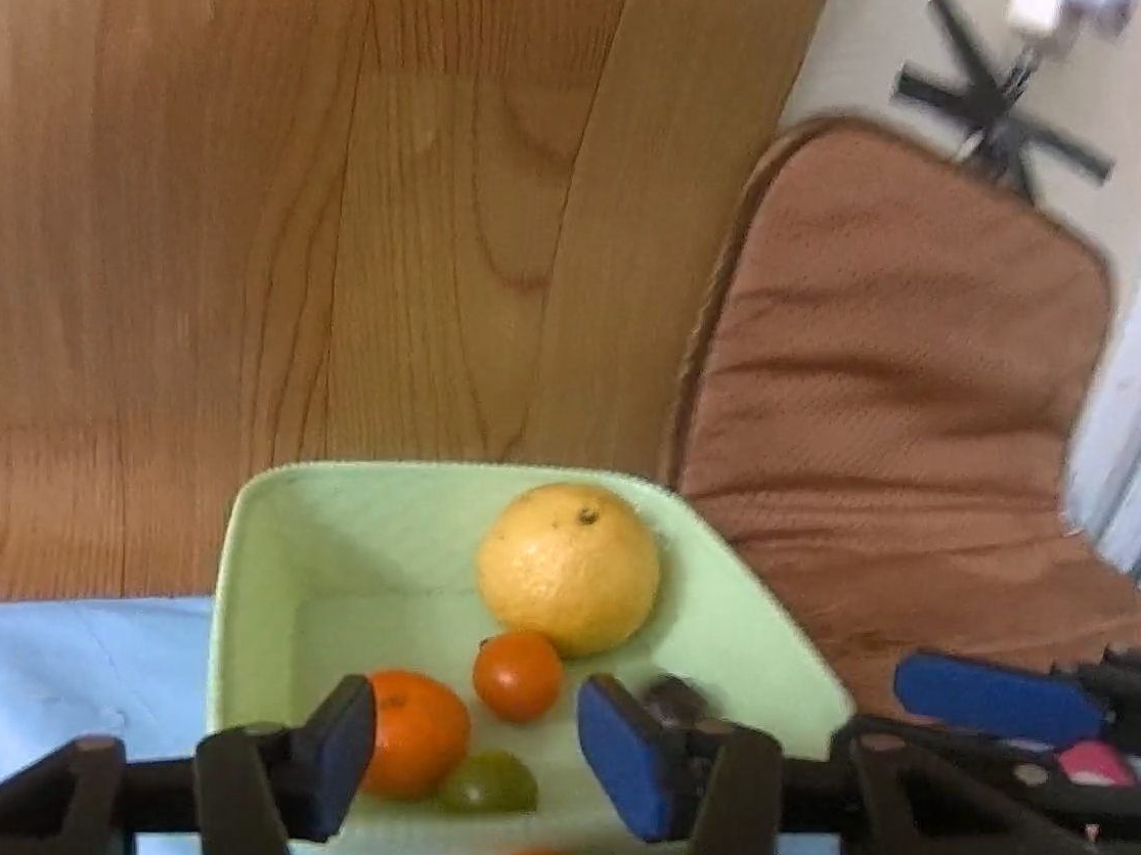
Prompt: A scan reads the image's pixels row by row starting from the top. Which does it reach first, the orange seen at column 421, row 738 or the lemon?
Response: the lemon

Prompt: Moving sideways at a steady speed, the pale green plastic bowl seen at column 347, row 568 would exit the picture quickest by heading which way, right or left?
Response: left

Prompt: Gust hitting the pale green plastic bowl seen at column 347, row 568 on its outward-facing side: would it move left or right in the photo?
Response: right

